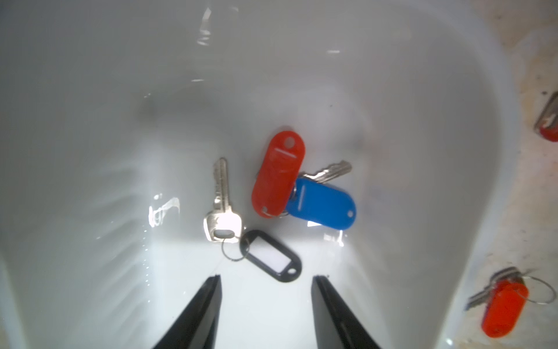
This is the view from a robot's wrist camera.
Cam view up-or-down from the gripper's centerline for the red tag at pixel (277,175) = up
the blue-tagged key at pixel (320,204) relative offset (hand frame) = right 3 cm, then up 2 cm, then forward 3 cm
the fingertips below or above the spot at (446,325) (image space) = above
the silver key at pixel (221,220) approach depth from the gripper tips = 4 cm
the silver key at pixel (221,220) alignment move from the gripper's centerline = left 3 cm, then up 1 cm
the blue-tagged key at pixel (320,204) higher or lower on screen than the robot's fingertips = higher
